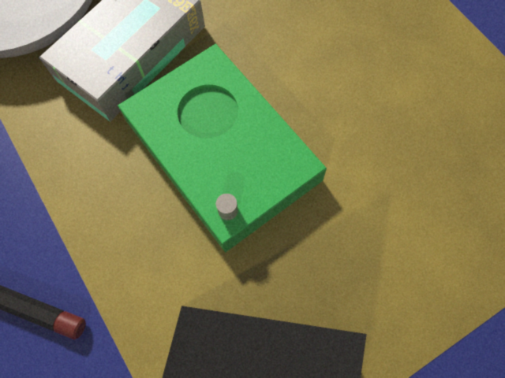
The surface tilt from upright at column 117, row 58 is 90 deg.
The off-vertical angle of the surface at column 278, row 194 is 90 deg.
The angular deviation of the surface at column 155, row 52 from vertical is 1 deg.
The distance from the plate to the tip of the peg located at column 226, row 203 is 1 cm.
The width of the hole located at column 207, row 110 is 3 cm.
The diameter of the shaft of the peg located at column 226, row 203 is 1 cm.
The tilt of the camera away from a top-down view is 21 deg.
